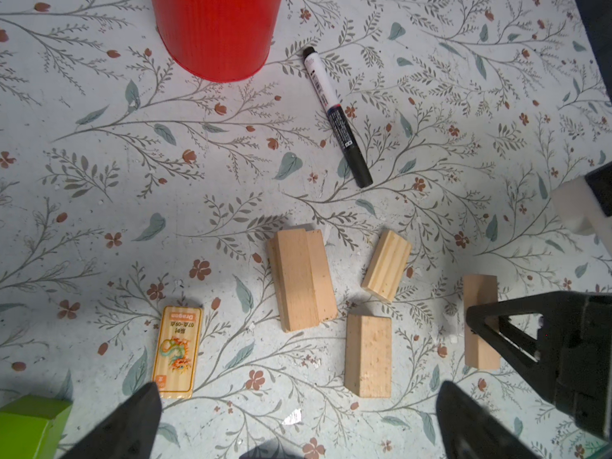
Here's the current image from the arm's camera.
Distance, please: fingertips to the labelled block at pixel (368,348). Give it in millimeters. Roughly 152 millimeters.
Where's the black marker at pixel (312,62) relative to the claw, left or right? Right.
If the gripper moves 630 millimeters in the direction it points, is it still short of the black marker at pixel (312,62), or not? Nope.
In this picture, how far from the camera is the lime-green block at pixel (17,448)? Give it in millimeters. Roughly 162 millimeters.
Looking down from my wrist, is the lime-green block at pixel (17,448) off to my left? Yep.
What's the approach-axis offset to the ridged tan block at pixel (393,252) from the fingertips? Give it in millimeters. Roughly 174 millimeters.
